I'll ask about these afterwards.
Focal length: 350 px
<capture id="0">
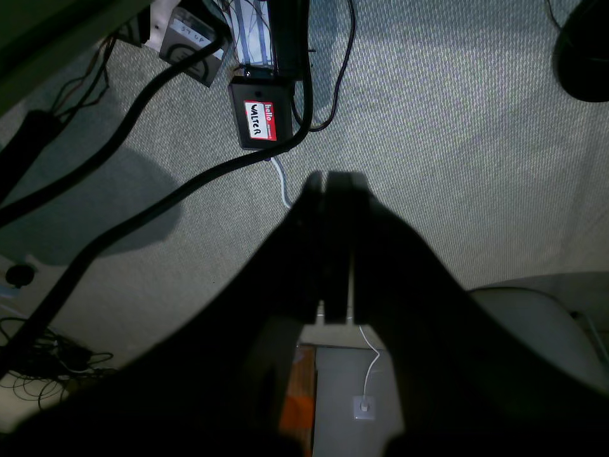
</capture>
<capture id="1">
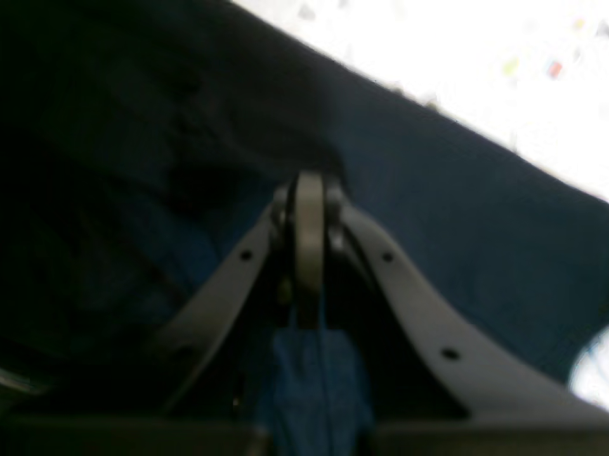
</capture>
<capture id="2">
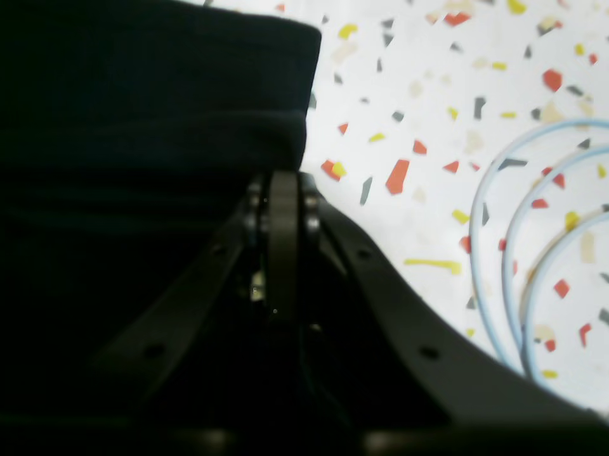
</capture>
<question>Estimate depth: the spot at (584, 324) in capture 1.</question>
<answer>roughly 217 millimetres</answer>
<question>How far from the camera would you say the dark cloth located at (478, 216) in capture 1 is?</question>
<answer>roughly 191 millimetres</answer>
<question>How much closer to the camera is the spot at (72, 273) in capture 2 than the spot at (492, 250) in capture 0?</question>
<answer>838 millimetres</answer>
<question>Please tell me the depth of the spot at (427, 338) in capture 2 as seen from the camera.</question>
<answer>roughly 61 millimetres</answer>
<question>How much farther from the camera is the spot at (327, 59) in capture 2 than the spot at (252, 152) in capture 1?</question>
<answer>31 millimetres</answer>
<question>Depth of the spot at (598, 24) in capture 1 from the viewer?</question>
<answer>roughly 173 millimetres</answer>
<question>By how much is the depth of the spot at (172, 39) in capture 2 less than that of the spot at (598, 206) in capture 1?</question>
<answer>31 millimetres</answer>
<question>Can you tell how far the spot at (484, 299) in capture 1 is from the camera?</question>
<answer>roughly 196 millimetres</answer>
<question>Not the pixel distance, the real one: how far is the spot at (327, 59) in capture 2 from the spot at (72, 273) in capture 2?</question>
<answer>roughly 166 millimetres</answer>
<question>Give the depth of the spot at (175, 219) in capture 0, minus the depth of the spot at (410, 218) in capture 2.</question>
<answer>817 millimetres</answer>
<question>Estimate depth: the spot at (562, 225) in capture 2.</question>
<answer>roughly 188 millimetres</answer>
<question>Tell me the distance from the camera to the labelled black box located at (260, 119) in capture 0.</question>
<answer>roughly 612 millimetres</answer>
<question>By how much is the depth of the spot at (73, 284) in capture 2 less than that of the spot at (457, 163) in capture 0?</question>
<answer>619 millimetres</answer>
